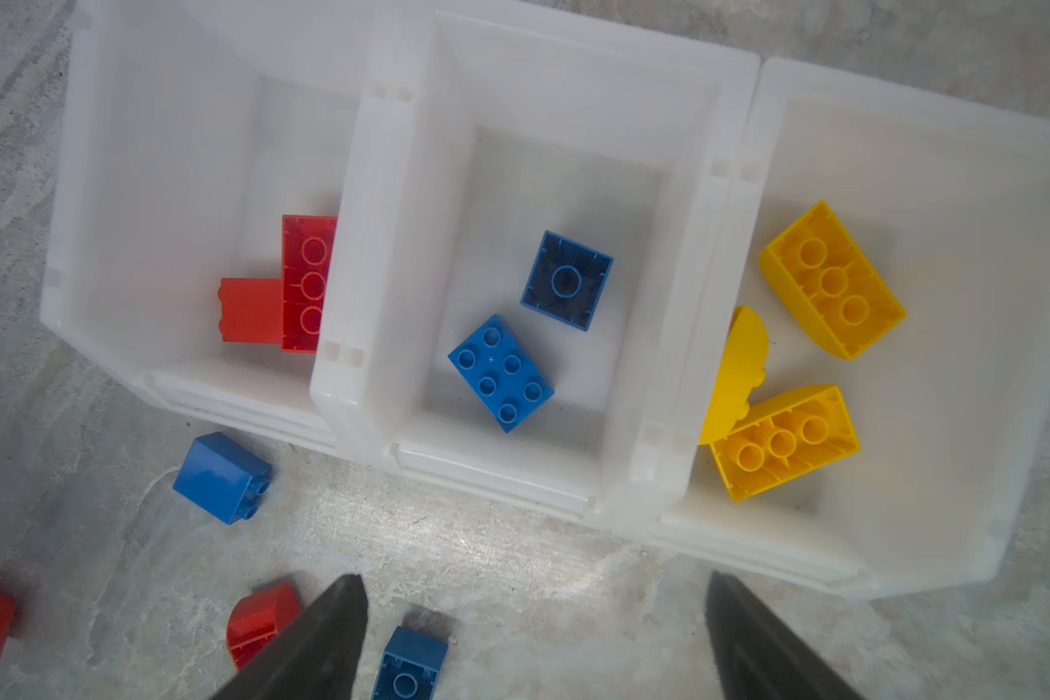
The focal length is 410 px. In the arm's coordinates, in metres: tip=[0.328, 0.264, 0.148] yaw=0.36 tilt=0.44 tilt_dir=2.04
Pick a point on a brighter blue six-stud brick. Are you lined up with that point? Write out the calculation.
Brighter blue six-stud brick: at (501, 373)
Spot straight below the gripper: (559, 477)
Gap right in the picture ≈ -0.029 m
Gap up in the picture ≈ 0.044 m
Picture right, in the arm's axes = (cos(yaw), sin(yaw)) = (cos(0.36), sin(0.36)) = (0.936, 0.352)
Picture up, in the arm's axes = (-sin(yaw), cos(yaw)) = (-0.352, 0.936)
Move = gap right * picture right + gap up * picture up = -0.029 * (0.936, 0.352) + 0.044 * (-0.352, 0.936) = (-0.043, 0.031) m
Goal = tip + move = (0.328, 0.264) + (-0.043, 0.031) = (0.285, 0.295) m
Length of the move = sqrt((-0.043)^2 + 0.031^2) = 0.053 m
Lined up (within 0.02 m)? 0.053 >= 0.02, so no
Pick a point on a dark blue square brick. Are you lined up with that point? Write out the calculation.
Dark blue square brick: at (567, 281)
Spot straight below the gripper: (559, 477)
Gap right in the picture ≈ 0.003 m
Gap up in the picture ≈ 0.083 m
Picture right, in the arm's axes = (cos(yaw), sin(yaw)) = (cos(0.36), sin(0.36)) = (0.936, 0.352)
Picture up, in the arm's axes = (-sin(yaw), cos(yaw)) = (-0.352, 0.936)
Move = gap right * picture right + gap up * picture up = 0.003 * (0.936, 0.352) + 0.083 * (-0.352, 0.936) = (-0.026, 0.079) m
Goal = tip + move = (0.328, 0.264) + (-0.026, 0.079) = (0.302, 0.343) m
Length of the move = sqrt((-0.026)^2 + 0.079^2) = 0.083 m
Lined up (within 0.02 m)? 0.083 >= 0.02, so no
